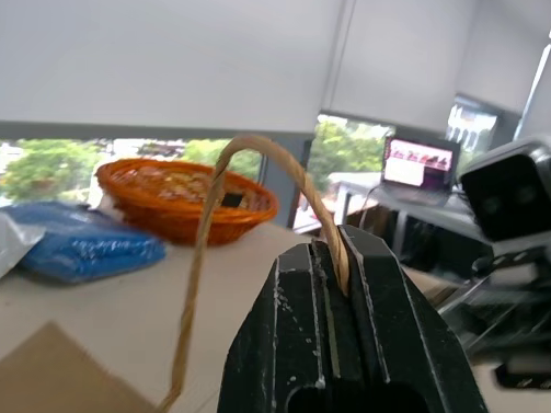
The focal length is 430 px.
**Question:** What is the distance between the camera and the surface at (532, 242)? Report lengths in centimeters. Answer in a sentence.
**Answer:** From the viewpoint of this photo, the surface at (532, 242) is 19.3 centimeters away.

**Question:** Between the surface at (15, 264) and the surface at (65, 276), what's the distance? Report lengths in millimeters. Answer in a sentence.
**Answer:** As the crow flies, the surface at (15, 264) to the surface at (65, 276) is 82 millimeters.

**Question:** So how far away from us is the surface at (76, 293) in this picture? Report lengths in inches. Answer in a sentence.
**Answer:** From the lens, the surface at (76, 293) is about 17.6 inches away.

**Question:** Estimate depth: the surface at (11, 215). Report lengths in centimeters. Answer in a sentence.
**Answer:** The surface at (11, 215) lies at roughly 47.2 centimeters from the camera.

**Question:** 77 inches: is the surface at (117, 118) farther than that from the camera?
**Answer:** No.

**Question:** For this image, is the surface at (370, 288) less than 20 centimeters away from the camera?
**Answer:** Yes.

